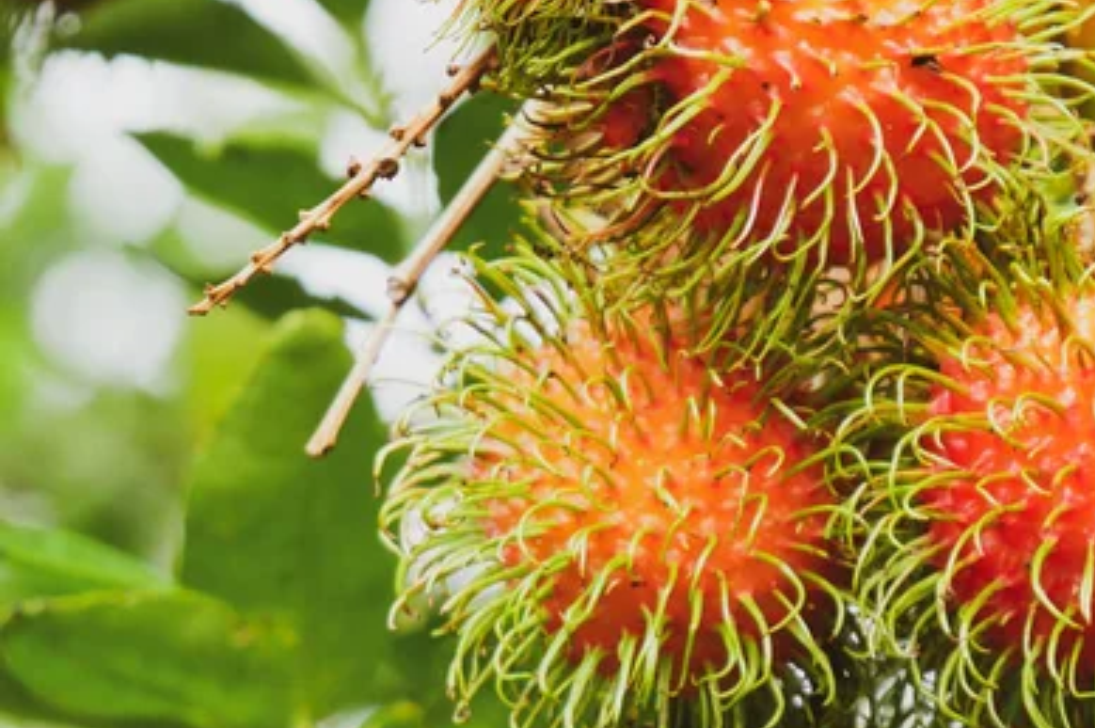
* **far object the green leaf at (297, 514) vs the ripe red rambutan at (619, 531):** the green leaf
